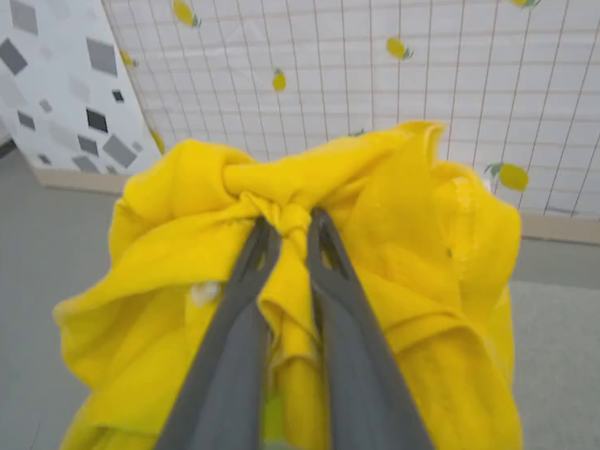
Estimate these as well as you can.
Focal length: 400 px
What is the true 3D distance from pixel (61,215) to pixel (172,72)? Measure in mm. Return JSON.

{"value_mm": 618}

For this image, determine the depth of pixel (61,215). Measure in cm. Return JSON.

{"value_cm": 114.2}

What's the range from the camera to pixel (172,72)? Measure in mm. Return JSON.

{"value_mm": 835}

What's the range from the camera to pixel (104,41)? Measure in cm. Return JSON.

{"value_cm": 81.6}

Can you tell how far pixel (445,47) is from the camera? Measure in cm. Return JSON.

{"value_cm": 66.0}

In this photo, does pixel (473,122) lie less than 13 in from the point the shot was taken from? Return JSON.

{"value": false}

